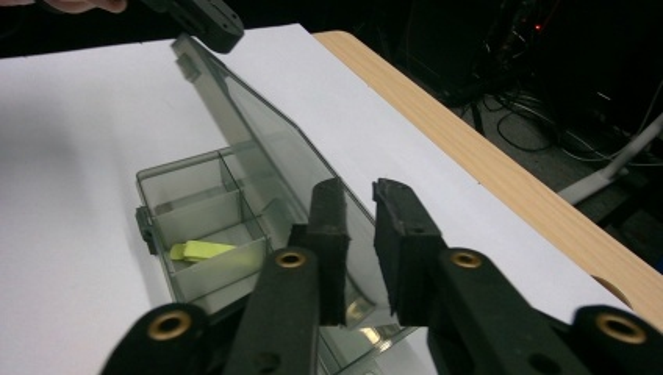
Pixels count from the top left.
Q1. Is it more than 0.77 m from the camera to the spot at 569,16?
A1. yes

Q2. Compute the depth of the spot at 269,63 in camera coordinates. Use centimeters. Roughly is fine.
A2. I'd say 47 cm.

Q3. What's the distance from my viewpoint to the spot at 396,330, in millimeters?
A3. Roughly 202 mm from the viewpoint.

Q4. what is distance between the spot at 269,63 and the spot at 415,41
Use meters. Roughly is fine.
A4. They're about 1.31 m apart.

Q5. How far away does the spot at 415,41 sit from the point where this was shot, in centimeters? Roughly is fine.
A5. It's 158 cm away.

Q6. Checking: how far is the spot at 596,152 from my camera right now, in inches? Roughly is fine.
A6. Close to 62 in.

